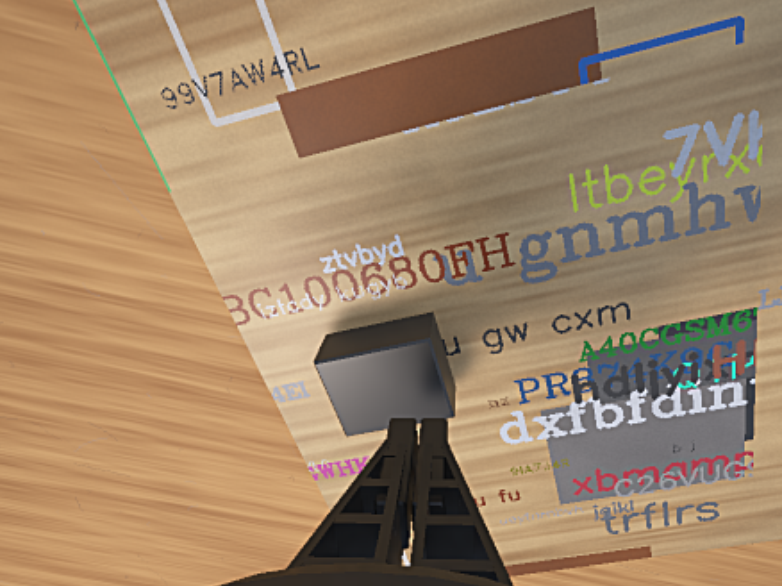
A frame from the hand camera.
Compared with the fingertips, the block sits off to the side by 1.0 centimeters left.
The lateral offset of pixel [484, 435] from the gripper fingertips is 1.8 centimeters right.
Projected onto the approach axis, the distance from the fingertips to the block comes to 1.6 centimeters.
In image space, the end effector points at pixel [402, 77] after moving up.
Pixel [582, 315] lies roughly 5.8 centimeters from the fingertips.
